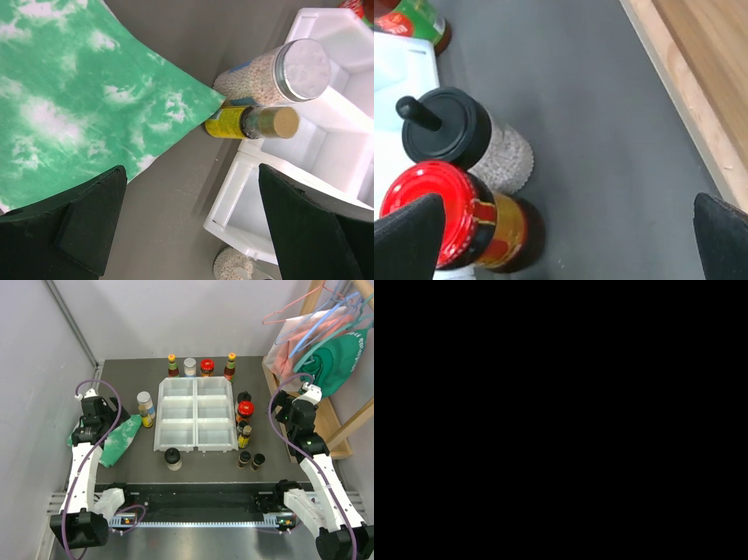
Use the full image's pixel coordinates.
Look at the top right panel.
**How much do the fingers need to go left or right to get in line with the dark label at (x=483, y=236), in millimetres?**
Left: 54mm.

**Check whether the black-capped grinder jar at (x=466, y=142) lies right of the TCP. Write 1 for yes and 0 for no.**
0

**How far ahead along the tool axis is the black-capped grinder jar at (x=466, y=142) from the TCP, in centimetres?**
10.6cm.

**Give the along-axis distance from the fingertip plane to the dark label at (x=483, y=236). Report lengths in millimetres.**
43mm.

